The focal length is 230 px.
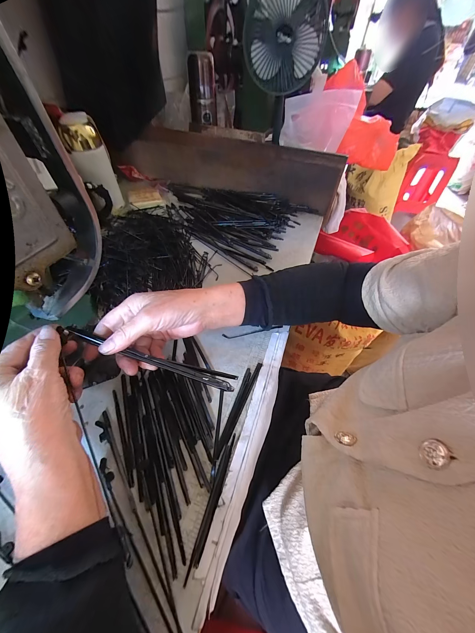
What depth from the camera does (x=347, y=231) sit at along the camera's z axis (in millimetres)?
844

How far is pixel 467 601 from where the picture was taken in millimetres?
104

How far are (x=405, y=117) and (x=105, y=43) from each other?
2299 mm

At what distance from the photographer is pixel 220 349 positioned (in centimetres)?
30.3

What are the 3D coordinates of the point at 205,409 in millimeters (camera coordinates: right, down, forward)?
(-35, 104, 255)

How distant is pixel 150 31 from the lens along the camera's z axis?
39.5 centimetres

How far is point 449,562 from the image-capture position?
0.389 feet

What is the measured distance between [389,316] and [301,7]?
713 millimetres

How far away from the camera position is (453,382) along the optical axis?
16.0 centimetres

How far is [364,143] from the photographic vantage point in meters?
0.696

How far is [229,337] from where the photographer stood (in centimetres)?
31.6

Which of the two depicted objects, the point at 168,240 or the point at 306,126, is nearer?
the point at 168,240

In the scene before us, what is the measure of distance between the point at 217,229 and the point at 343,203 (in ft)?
1.357

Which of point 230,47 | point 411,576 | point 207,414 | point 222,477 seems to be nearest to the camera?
point 411,576

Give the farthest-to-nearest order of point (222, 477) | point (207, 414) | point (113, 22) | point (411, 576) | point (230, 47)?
point (230, 47) > point (113, 22) > point (207, 414) > point (222, 477) > point (411, 576)

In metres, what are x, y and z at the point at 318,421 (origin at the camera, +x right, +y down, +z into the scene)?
(0.080, 0.104, 0.225)

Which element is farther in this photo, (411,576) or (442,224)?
(442,224)

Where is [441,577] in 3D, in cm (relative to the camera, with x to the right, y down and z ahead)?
(10.3, 13.2, 11.5)

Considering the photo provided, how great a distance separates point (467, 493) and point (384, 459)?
1.78 inches

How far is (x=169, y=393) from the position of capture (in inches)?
10.26

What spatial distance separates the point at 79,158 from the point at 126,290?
0.282 meters

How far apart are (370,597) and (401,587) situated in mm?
24

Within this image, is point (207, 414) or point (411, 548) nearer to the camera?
point (411, 548)
